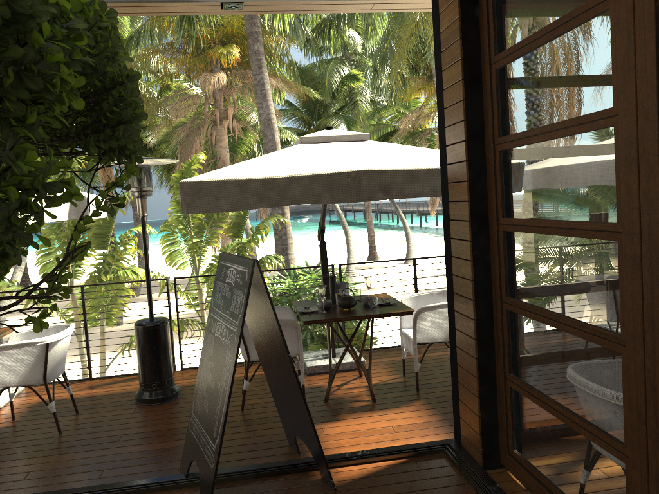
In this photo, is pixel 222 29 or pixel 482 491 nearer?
pixel 482 491

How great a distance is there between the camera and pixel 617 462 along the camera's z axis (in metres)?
2.36

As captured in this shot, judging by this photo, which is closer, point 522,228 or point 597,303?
point 597,303

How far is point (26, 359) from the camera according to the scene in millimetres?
4375

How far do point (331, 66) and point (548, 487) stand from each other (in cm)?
3087

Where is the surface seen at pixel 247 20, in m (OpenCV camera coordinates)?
(-1.72, -4.54, 11.98)

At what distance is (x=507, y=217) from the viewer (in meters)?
3.18

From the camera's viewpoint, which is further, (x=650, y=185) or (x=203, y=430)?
(x=203, y=430)

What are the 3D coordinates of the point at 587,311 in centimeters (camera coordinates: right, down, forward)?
(113, 33, 249)

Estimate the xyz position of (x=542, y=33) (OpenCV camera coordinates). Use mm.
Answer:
(994, -946, 2668)

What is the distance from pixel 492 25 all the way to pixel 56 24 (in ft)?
9.60

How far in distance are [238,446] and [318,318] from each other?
1.15 metres

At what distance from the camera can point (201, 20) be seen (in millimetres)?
13724

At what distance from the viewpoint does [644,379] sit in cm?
213

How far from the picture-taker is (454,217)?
358cm

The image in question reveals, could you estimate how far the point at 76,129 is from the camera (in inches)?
45.1

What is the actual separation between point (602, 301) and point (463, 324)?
1239 mm

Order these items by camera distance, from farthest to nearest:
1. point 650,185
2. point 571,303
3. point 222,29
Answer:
point 222,29, point 571,303, point 650,185

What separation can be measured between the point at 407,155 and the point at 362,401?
6.77ft

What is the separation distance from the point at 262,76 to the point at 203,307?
5018 millimetres

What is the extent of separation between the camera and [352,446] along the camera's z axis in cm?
391

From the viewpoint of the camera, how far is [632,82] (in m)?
2.07

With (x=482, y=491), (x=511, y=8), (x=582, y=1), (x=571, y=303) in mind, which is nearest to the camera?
(x=582, y=1)
